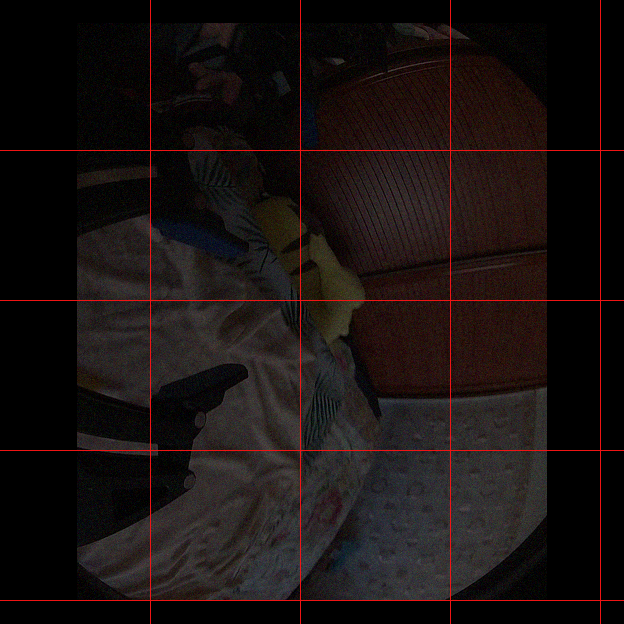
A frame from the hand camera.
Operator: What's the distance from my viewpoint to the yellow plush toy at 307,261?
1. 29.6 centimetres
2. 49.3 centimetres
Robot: 2
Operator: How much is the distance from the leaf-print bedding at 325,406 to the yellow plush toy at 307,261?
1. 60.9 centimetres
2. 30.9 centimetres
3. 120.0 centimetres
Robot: 2
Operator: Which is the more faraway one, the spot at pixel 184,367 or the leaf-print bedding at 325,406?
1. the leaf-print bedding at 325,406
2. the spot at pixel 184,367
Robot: 1
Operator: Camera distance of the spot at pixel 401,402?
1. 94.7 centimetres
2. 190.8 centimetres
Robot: 2
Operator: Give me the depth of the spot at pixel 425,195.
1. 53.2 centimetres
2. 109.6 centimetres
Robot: 1
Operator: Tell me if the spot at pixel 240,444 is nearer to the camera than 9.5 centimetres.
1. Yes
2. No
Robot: 2
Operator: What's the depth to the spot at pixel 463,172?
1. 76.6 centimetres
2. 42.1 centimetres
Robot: 2
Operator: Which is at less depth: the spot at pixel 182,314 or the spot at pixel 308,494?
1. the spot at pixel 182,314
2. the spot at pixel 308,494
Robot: 1
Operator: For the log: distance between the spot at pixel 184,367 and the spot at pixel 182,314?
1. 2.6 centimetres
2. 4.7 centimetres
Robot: 2
